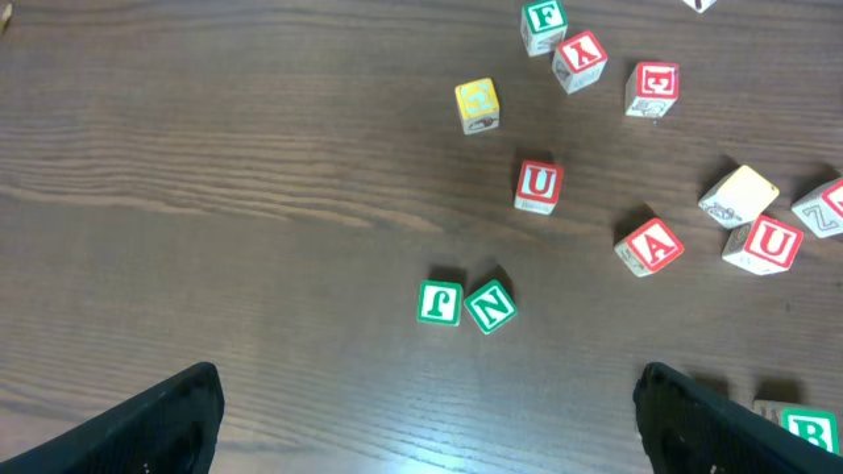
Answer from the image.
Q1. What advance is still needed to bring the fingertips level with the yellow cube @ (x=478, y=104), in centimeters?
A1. 28.3 centimeters

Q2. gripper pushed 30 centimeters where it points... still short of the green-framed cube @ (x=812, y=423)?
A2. no

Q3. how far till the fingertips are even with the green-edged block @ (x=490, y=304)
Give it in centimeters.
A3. 18.5 centimeters

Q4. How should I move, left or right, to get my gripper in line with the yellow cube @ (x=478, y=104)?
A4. right

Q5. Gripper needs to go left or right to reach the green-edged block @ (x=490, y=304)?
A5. right

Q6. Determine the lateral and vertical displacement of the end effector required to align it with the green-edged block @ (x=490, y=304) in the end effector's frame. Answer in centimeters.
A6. 4.8 centimeters to the right, then 10.7 centimeters down

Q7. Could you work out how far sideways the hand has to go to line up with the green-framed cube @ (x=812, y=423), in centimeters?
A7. 24.3 centimeters to the right

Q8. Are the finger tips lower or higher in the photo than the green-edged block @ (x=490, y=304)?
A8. lower

